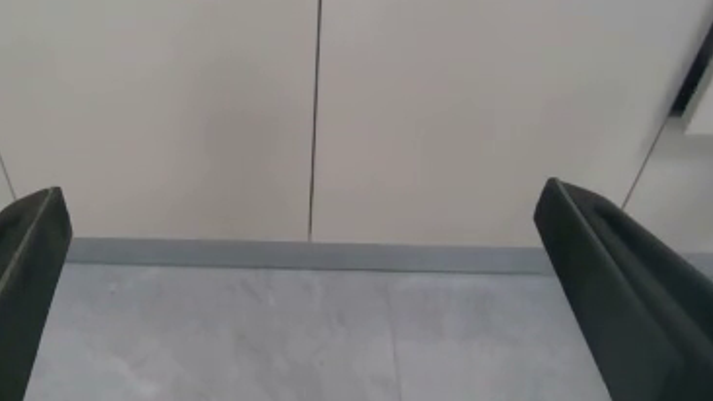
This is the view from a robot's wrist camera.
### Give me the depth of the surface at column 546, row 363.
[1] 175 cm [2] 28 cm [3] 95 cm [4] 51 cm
[3] 95 cm

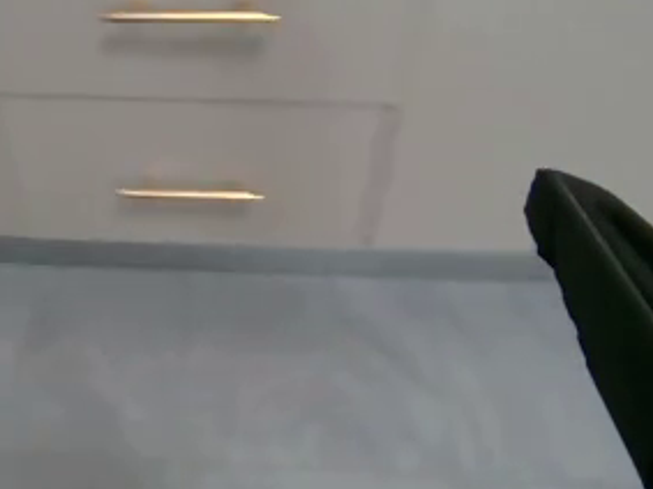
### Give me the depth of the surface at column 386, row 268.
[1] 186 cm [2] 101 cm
[2] 101 cm

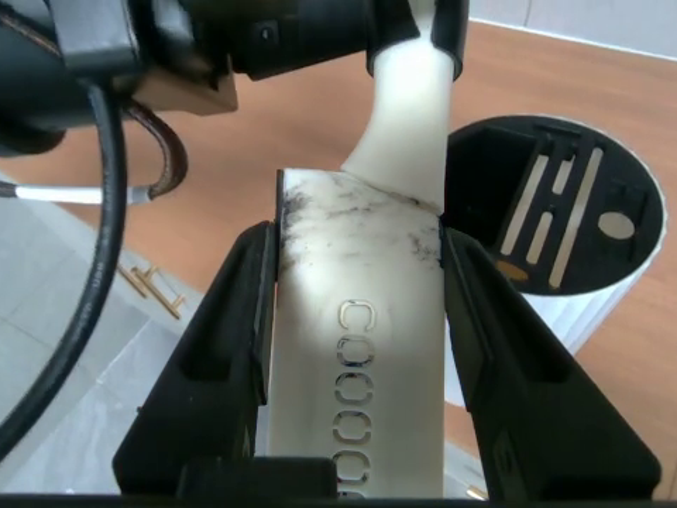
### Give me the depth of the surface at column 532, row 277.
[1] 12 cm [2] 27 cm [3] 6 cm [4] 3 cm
[2] 27 cm

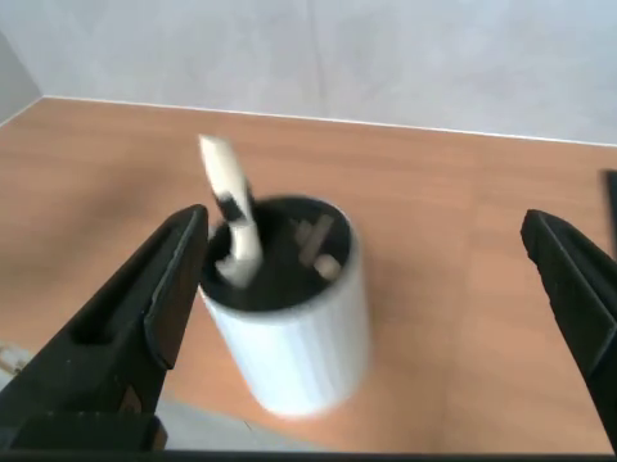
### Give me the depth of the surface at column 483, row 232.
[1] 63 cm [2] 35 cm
[1] 63 cm

